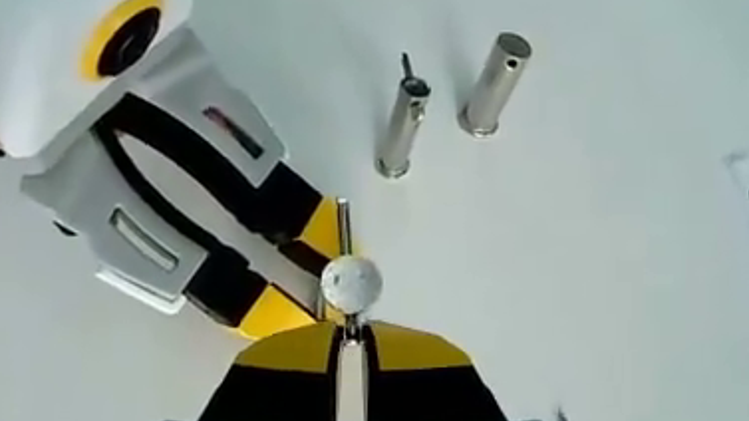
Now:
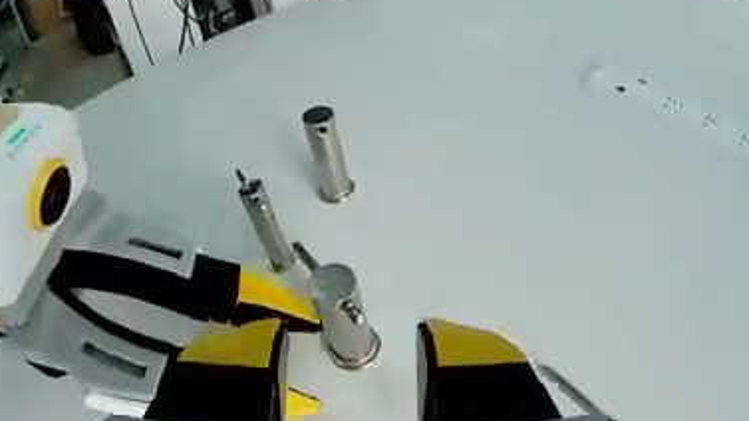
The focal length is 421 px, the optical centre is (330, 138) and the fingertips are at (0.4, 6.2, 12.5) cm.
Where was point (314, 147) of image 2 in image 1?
[489, 72]
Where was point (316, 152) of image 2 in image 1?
[486, 77]
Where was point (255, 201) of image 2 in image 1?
[412, 104]
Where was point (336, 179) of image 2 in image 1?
[489, 113]
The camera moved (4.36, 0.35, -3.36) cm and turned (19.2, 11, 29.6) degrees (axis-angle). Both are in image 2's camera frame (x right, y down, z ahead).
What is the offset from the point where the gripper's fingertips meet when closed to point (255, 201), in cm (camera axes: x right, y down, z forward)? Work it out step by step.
In image 1: (412, 104)
Lens distortion: small
Corrected for the turn = (412, 104) rotated by (-19.2, -11, -29.6) degrees = (342, 225)
Shift in x = 342 - 255 = 87 px
Pixels from centre = 342 - 330 = 12 px
Depth = (focal length × move right - pixels from centre × move ahead) / shift = (421 × 4.36 - 12 × (-3.36)) / 87 = (1835.56 - (-40.32)) / 87 = 1875.88 / 87 = 21.6 cm
Right of the camera = (x - centre x) × depth / focal length = (255 - 330) × 21.6 / 421 = -3.8 cm
Down from the camera = (y - centre y) × depth / focal length = (201 - 138) × 21.6 / 421 = 3.2 cm
Offset = (right, down, depth) - fingertips = (-3.8, 3.2, 21.6) - (0.4, 6.2, 12.5) = (-4.2, -3.0, 9.1) cm
If I closed now, would that point be between the fingertips? no
